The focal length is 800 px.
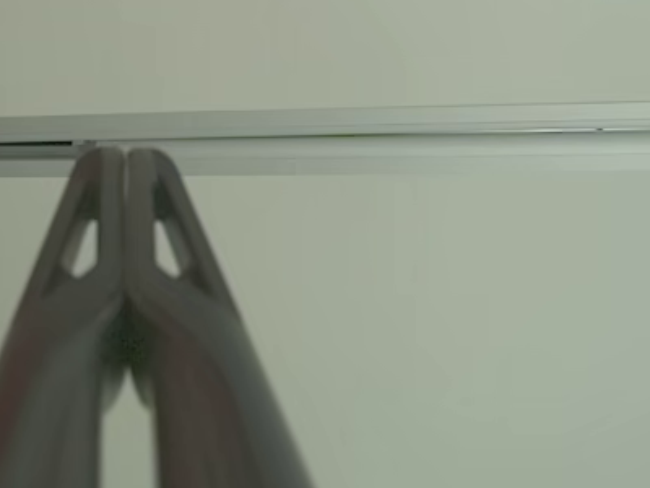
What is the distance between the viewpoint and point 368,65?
2.113 ft

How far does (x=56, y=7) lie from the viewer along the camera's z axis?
0.59 meters

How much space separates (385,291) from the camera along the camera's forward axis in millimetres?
749

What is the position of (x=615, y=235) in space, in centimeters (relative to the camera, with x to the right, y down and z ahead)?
(24.4, -1.2, 76.1)

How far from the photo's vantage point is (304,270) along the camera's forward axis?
2.389 feet

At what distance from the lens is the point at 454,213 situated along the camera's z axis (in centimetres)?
72.3

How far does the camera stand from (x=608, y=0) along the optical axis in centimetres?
64.0

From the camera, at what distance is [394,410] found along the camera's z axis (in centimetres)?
81.3

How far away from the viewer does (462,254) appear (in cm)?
74.4

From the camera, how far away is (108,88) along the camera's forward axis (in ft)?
2.07
